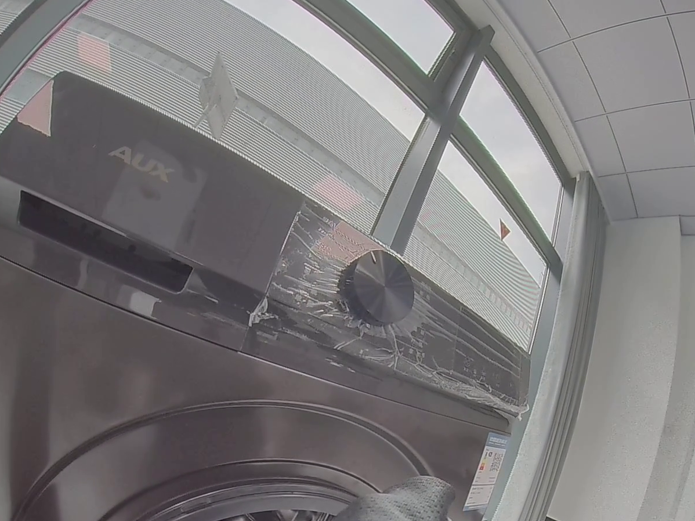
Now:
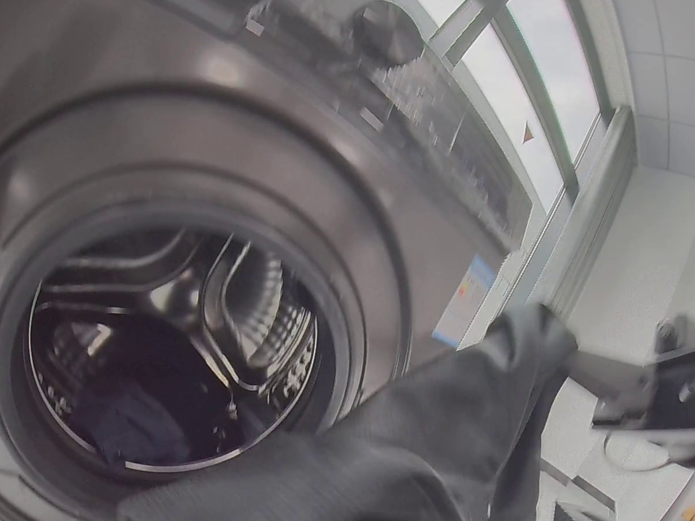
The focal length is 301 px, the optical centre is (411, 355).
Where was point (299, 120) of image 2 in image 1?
[319, 403]
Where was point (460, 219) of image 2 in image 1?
[470, 414]
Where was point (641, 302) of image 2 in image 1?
[649, 354]
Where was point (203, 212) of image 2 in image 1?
[257, 500]
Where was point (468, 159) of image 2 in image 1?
[469, 364]
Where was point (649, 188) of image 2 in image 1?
[626, 242]
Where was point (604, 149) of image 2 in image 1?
[575, 220]
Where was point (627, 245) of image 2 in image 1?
[620, 302]
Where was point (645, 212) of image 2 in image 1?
[628, 265]
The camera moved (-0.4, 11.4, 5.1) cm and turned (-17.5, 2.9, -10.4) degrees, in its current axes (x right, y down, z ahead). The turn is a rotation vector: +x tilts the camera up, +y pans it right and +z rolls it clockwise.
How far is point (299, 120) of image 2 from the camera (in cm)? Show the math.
In image 1: (319, 403)
Lens distortion: too large to triangulate
Depth ≈ 16.4 cm
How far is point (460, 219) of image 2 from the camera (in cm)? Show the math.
In image 1: (470, 414)
Lens distortion: too large to triangulate
Depth ≈ 29.7 cm
